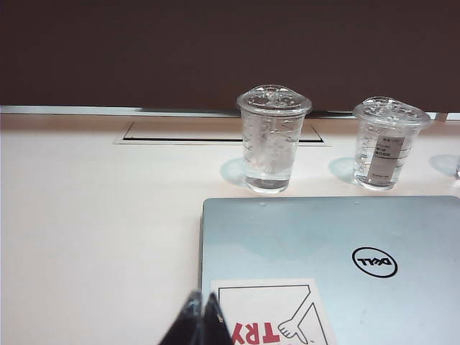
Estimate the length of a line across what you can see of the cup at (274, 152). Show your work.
Physical size: about 14.8 cm
Endpoints: (274, 85), (274, 192)
Apparent size = 192 - 85 = 107 px
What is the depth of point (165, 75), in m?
0.68
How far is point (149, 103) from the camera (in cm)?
70.7
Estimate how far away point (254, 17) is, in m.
0.62
